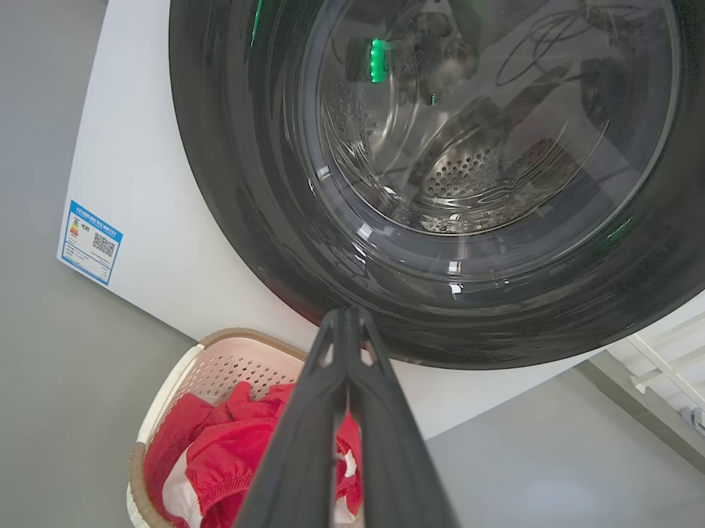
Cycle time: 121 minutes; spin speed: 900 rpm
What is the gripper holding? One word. Nothing
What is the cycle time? The cycle time is 121 minutes.
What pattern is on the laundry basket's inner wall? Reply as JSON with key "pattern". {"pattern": "small holes"}
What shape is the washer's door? The washer's door is round.
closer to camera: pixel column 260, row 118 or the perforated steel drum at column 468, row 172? pixel column 260, row 118
